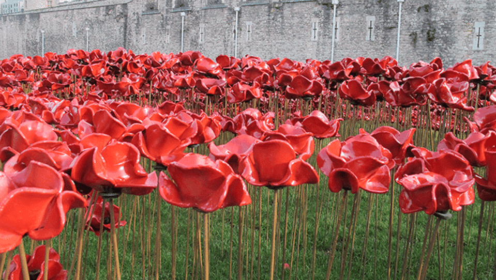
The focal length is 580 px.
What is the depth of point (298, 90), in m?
0.928
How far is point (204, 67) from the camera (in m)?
0.972
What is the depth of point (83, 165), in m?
0.752
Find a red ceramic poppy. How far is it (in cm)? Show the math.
Position in the image: (203, 184)
Edge pixels: (160, 178), (246, 190)
Span in the image = √((246 − 160)² + (190 − 178)²) = 87 px
Real span ≈ 11.5 cm
Depth = focal length × real span / span in the image = 580 × 11.5 / 87 = 76.7 cm
